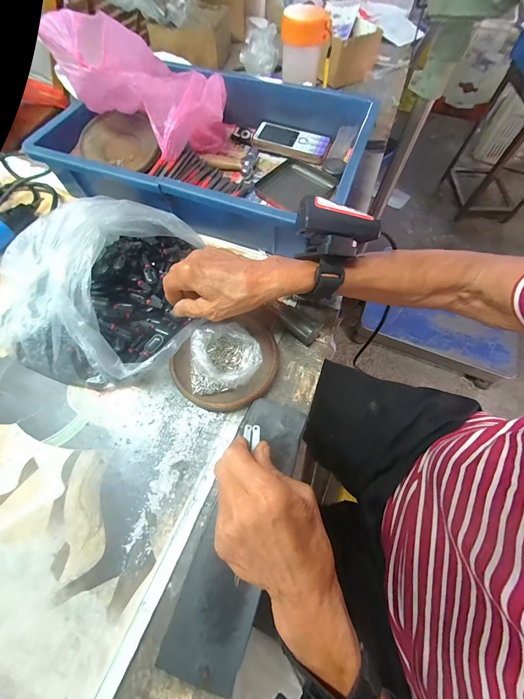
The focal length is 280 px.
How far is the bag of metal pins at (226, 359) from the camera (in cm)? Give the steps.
Opposite edges: (226, 322), (226, 392)
Physical size ≈ 7.5 cm
Size in pixels = 392 − 322 = 70 px
Depth = focal length × physical size ÷ size in pixels = 280 × 7.5 ÷ 70 = 30.0 cm
